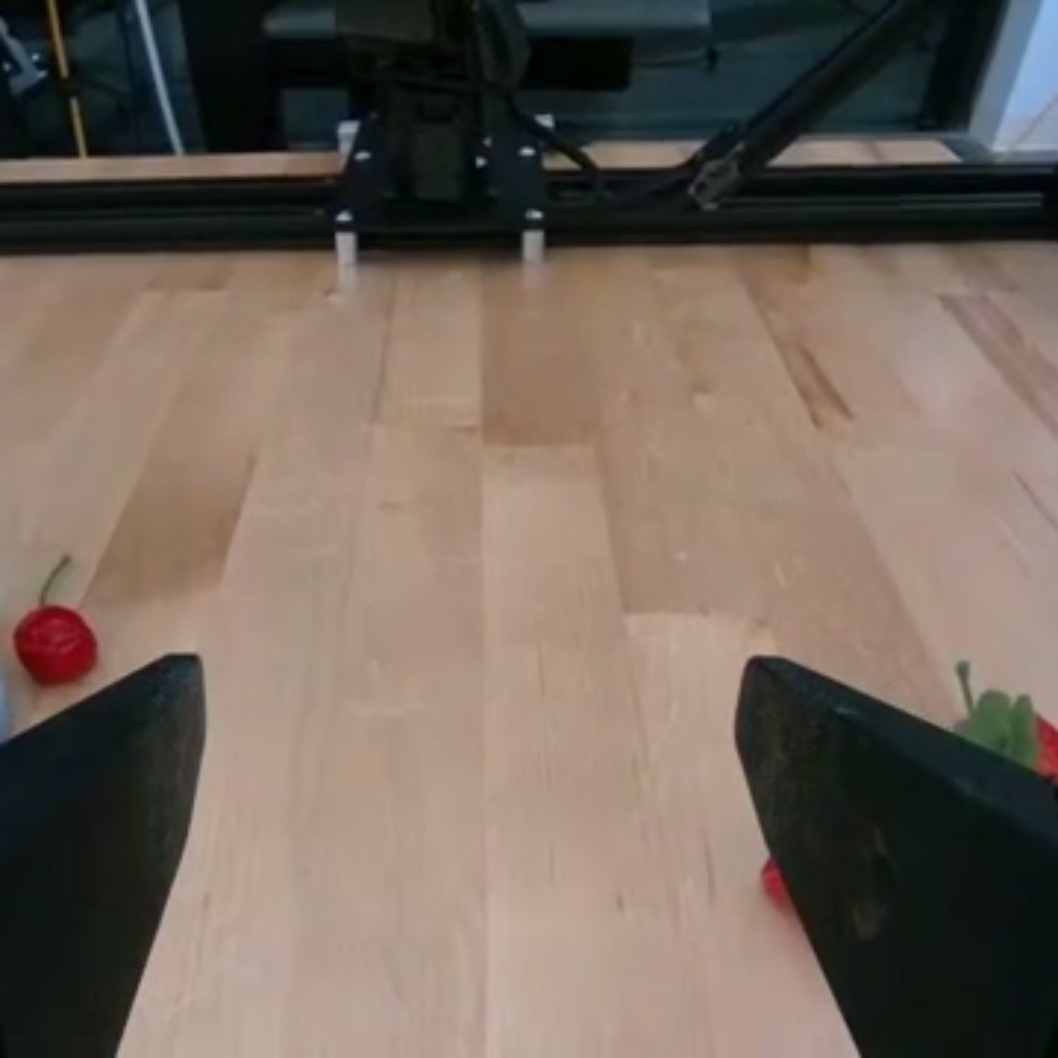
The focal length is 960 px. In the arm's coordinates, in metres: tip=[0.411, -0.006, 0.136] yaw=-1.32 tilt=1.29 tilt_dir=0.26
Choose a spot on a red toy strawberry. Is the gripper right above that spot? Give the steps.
Red toy strawberry: pixel (1000, 724)
Where the gripper would land: below the image
Error right in the image ~ 0.150 m
Error up in the image ~ 0.097 m
Image right, in the arm's axes = (cos(yaw), sin(yaw)) = (cos(-1.32), sin(-1.32)) = (0.248, -0.969)
Image up, in the arm's axes = (-sin(yaw), cos(yaw)) = (0.969, 0.248)
Move = error right * image right + error up * image up = 0.150 * (0.248, -0.969) + 0.097 * (0.969, 0.248) = (0.131, -0.121) m
New position = tip + move = (0.411, -0.006) + (0.131, -0.121) = (0.542, -0.127) m
Distance to move = sqrt(0.131**2 + (-0.121)**2) = 0.178 m
Lined up (within 0.02 m)? 0.178 >= 0.02, so no
